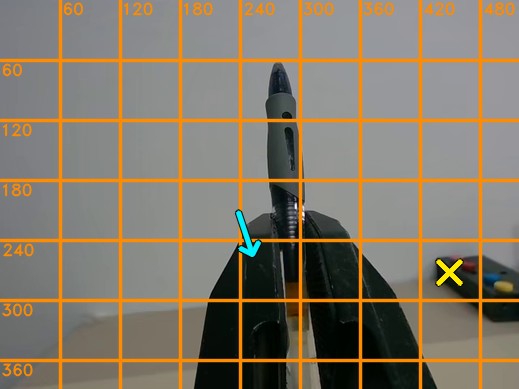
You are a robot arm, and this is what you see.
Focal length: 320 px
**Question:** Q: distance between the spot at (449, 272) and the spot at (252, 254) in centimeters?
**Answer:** 62

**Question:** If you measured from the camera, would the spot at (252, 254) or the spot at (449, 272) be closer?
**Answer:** spot at (252, 254)

